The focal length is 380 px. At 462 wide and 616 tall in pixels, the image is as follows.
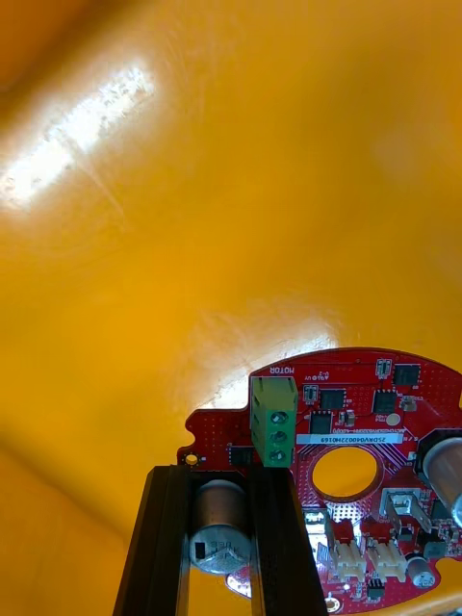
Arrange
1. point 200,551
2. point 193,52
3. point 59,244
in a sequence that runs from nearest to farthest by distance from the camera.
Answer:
point 200,551 < point 193,52 < point 59,244

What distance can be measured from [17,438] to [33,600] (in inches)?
3.17

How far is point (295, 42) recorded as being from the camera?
126 mm

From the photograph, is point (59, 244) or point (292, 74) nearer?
point (292, 74)

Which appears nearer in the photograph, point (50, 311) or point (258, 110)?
point (258, 110)

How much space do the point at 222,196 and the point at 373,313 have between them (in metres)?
0.088

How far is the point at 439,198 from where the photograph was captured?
0.494ft

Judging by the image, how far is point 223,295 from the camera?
0.170 meters

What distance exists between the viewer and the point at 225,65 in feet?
0.424

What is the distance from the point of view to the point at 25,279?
16.6cm

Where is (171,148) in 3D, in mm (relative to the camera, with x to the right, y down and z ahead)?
(-19, -56, 142)

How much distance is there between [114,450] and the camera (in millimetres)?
216

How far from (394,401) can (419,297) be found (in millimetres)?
85

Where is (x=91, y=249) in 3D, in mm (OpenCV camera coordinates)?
(-55, -21, 160)

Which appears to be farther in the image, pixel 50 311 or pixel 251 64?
pixel 50 311

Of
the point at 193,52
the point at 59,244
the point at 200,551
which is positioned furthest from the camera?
the point at 59,244

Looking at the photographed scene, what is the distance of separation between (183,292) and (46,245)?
0.061 m

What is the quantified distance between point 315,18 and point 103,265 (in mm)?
120

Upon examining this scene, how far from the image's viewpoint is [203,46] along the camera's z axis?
12.7cm

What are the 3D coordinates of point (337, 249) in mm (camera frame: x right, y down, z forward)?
(49, -21, 161)

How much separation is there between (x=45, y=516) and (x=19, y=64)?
23.0cm

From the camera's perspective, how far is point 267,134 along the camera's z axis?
0.139 meters

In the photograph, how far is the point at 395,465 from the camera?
10.9 cm
